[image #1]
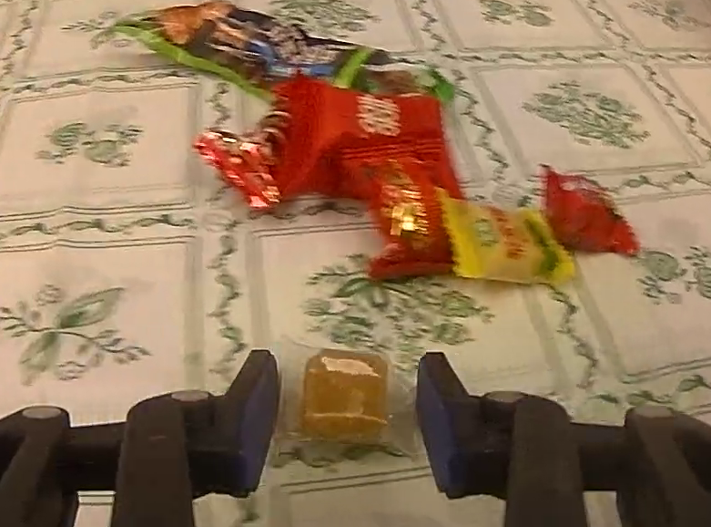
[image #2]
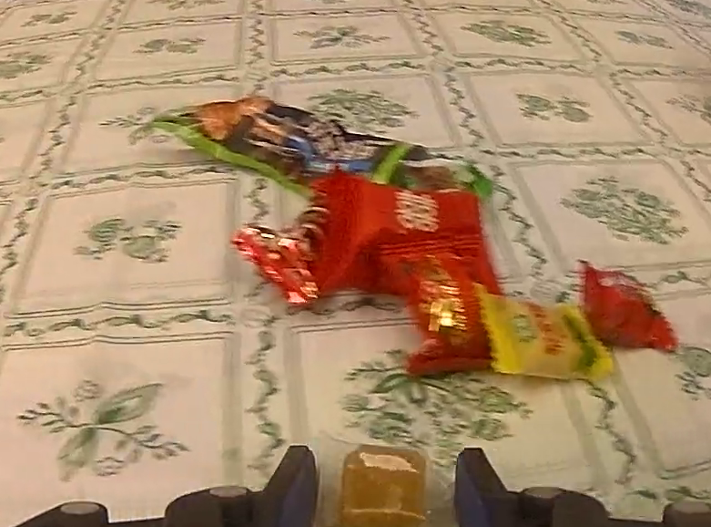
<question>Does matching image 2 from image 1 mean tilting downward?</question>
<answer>No.</answer>
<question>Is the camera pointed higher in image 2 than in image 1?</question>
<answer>Yes.</answer>
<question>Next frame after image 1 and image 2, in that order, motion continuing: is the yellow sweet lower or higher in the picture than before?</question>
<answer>Lower.</answer>
